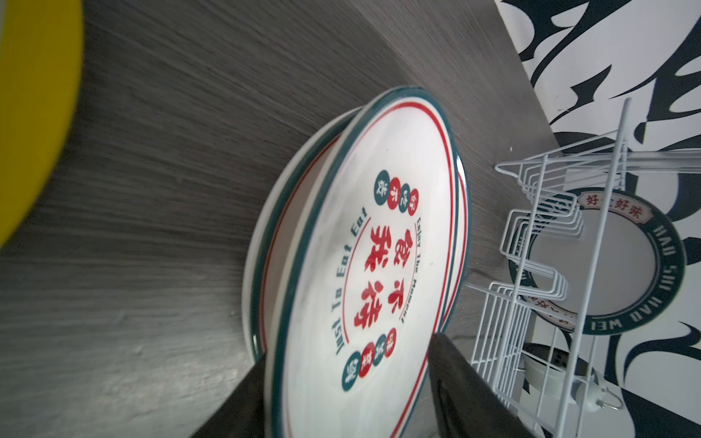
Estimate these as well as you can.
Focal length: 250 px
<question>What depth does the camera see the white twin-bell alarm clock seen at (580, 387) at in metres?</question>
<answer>0.434</answer>
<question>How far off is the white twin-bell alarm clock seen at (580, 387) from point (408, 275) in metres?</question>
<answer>0.494</answer>
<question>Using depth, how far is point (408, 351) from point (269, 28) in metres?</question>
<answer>0.223</answer>
